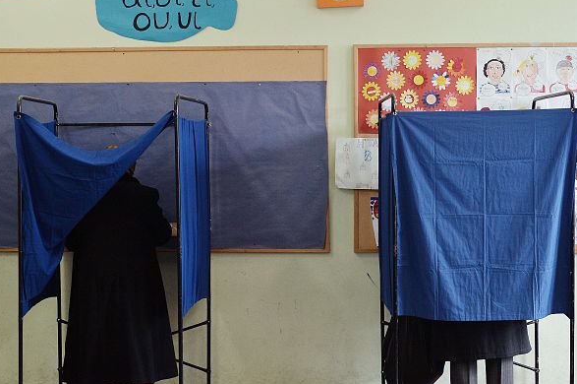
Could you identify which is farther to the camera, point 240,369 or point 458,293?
point 240,369

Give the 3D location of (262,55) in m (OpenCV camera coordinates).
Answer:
(-0.14, -0.75, 3.90)

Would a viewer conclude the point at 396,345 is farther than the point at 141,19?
No

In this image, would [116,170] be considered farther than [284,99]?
No

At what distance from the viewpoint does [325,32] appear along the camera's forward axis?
12.8 feet

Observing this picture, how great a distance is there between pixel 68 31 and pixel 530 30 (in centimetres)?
254

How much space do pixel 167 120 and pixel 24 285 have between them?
104cm

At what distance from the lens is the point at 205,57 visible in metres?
3.91

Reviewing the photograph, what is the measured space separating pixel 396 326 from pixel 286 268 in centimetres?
86

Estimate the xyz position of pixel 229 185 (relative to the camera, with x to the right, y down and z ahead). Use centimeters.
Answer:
(-32, -3, 390)

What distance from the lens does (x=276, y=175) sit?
3.89 metres

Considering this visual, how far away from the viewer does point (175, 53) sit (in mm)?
3923

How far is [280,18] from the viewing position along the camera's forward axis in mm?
3905

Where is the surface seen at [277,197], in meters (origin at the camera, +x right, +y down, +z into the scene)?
(-0.06, 0.03, 3.89)

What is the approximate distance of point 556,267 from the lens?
3186mm

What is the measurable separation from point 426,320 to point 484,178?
0.74 m

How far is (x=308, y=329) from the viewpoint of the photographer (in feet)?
12.7

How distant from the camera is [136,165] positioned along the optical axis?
3.89m

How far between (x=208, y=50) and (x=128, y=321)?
1.54 meters

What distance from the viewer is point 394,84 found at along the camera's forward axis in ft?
12.6

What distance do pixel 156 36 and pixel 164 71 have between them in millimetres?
193
